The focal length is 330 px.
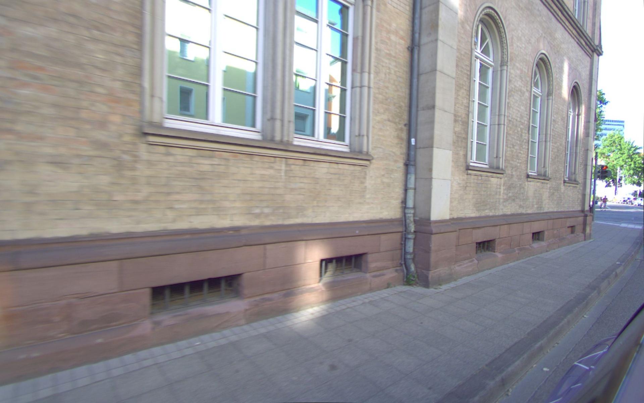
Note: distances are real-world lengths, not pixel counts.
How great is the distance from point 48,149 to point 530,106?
8464 mm

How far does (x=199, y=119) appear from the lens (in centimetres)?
327

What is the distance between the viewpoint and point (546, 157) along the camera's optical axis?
8409 mm

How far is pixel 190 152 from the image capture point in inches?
119

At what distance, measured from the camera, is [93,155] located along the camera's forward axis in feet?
8.30

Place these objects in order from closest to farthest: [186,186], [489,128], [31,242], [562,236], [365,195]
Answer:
[31,242] < [186,186] < [365,195] < [489,128] < [562,236]

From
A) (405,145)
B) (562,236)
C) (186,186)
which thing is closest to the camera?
(186,186)

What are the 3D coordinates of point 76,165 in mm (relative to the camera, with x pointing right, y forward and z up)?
(-1788, 2469, 227)

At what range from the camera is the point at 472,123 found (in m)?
5.67

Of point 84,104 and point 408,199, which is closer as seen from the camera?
point 84,104

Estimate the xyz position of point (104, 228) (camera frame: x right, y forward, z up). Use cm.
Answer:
(-166, 259, -23)

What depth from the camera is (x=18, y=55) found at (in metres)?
2.24

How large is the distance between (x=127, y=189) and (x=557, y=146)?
9.93 metres

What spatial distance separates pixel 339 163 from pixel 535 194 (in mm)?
6030

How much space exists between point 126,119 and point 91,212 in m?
0.74

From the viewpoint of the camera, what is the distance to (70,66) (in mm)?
2438

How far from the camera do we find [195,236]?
3.02 m

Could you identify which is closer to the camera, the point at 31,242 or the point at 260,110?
the point at 31,242

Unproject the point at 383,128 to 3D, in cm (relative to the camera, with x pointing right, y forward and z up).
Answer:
(93, 469, 94)

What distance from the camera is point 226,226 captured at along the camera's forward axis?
3.23 metres

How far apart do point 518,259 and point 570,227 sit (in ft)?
13.6

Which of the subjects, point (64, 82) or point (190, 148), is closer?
point (64, 82)

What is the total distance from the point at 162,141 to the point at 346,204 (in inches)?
90.6
